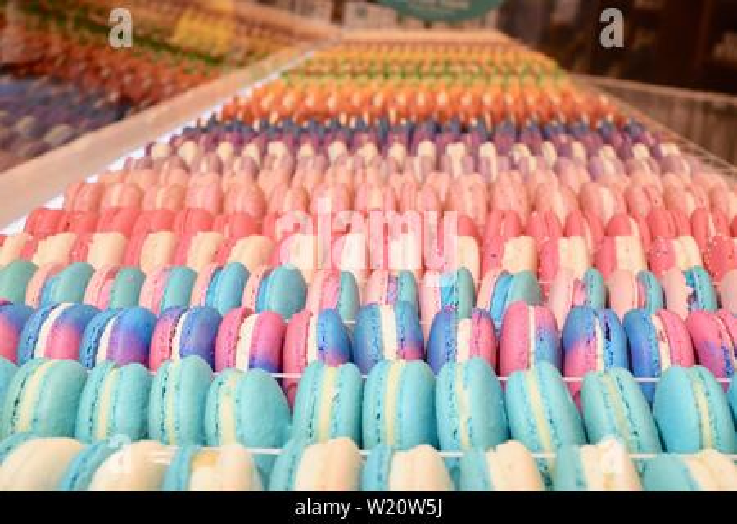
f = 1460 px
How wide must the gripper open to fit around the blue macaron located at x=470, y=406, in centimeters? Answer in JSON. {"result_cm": 4.2}
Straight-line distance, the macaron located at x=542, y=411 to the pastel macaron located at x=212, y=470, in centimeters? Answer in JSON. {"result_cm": 17.8}
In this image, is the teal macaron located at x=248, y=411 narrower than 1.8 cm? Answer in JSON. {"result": false}
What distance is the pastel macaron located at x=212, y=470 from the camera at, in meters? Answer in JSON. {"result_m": 0.640}
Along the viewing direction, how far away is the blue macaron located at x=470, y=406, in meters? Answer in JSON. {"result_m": 0.728}
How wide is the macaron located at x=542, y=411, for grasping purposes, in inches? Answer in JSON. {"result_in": 1.7}
